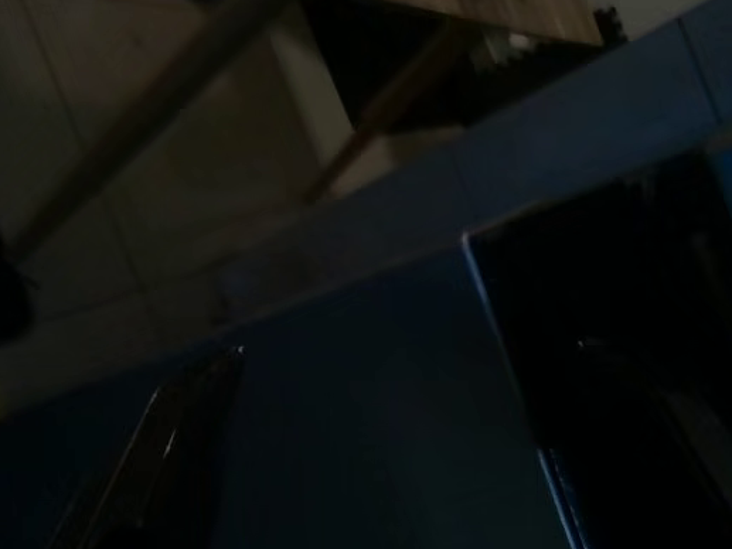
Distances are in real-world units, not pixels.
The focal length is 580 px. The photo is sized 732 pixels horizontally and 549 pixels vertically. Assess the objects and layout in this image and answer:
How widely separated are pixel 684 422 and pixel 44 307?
37.40 inches

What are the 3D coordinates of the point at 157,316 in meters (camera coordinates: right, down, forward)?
(-0.360, 0.072, 0.988)

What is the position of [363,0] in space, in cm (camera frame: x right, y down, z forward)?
(-0.2, -19.4, 39.9)

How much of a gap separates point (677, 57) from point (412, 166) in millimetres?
320

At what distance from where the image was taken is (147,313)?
97.6cm

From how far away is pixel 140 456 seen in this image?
76 mm

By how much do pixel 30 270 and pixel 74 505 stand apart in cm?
92.4

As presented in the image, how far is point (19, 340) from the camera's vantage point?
0.831 metres

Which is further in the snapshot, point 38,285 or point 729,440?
point 38,285

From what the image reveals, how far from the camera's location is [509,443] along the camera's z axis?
0.120m

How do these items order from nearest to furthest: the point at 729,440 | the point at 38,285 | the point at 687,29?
1. the point at 729,440
2. the point at 687,29
3. the point at 38,285

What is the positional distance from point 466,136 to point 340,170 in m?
0.463

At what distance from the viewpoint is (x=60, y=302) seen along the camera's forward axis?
34.59 inches

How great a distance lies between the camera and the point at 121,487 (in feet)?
0.235

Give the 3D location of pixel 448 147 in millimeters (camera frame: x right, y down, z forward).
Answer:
(103, -158, 709)

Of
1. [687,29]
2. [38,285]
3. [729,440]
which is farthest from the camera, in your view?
[38,285]

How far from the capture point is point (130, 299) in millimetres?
963

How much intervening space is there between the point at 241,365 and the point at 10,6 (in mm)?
1139

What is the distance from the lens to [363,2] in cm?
39.9

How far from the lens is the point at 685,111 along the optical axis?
0.541 m

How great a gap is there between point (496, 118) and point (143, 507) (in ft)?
2.157

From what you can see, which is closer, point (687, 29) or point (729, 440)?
point (729, 440)
